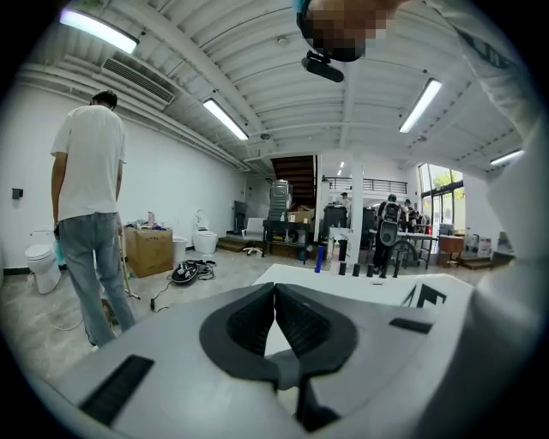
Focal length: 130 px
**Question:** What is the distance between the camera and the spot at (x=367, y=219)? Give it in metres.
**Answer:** I'd say 2.809 m.

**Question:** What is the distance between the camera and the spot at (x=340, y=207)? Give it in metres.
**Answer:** Roughly 3.091 m from the viewpoint.

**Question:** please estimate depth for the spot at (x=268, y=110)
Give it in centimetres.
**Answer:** Roughly 200.6 cm.

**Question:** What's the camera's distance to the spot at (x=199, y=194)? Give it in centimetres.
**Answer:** Close to 299.3 cm.

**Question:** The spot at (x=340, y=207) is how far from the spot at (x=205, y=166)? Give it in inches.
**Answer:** Around 145.7 in, point to point.

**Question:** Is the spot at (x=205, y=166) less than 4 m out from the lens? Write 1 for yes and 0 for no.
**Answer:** 1

